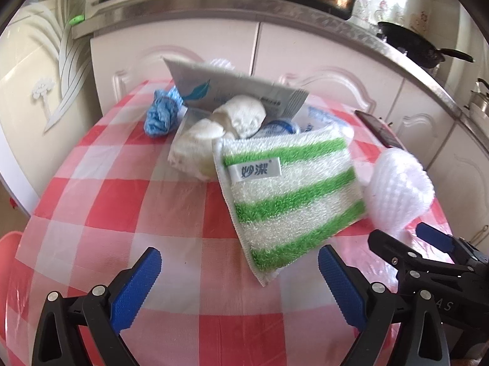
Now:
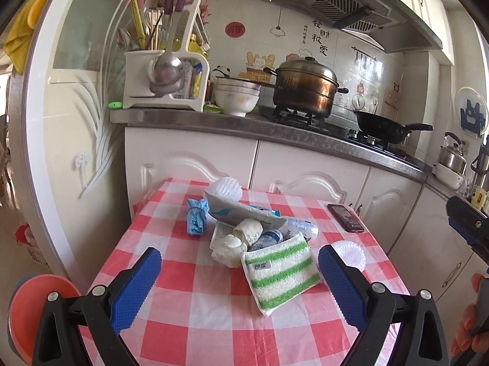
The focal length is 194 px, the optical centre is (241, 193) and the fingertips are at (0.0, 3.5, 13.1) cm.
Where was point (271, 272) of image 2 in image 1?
[280, 186]
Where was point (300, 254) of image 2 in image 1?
[336, 159]
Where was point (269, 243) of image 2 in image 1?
[278, 134]
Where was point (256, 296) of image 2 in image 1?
[244, 242]
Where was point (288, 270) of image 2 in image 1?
[315, 187]
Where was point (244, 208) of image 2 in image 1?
[231, 75]
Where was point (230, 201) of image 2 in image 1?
[205, 67]
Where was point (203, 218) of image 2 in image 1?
[171, 110]
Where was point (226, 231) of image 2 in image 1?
[200, 118]
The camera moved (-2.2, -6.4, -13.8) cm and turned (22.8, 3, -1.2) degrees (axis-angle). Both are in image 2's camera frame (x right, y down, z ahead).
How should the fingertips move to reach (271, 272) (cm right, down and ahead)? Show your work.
Match in image 1: (280, 186)
Lens distortion: small
Corrected for the turn = (280, 186) rotated by (-22.8, -3, 1.2) degrees = (271, 267)
Disparity in y = 267 − 272 = -5 px, too small to triangulate
Estimated depth ≈ 25.1 cm
Right of the camera ≈ 4.1 cm
Down from the camera ≈ 10.8 cm
Offset = (right, down, depth) − fingertips = (4.1, 10.8, 25.1) − (0.0, 3.5, 13.1) = (4.1, 7.3, 12.0) cm
Would closing now pinch that exact spot? no
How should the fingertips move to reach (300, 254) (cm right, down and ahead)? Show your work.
Match in image 1: (336, 159)
Lens distortion: significant, but it mostly cancels in the depth
Corrected for the turn = (336, 159) rotated by (-22.8, -3, 1.2) degrees = (325, 239)
Disparity in x = 325 − 300 = 25 px
Pixels from centre = 325 − 241 = 84 px
Depth = (focal length × move right − pixels from centre × move ahead) / disparity = (194 × (-2.2) − 84 × (-13.8)) / 25 = (-426.8 − (-1159.2)) / 25 = 732.4 / 25 = 29.3 cm
Right of the camera ≈ 9.5 cm
Down from the camera ≈ 9.8 cm
Offset = (right, down, depth) − fingertips = (9.5, 9.8, 29.3) − (0.0, 3.5, 13.1) = (9.5, 6.3, 16.2) cm
Would closing now pinch that exact spot? no
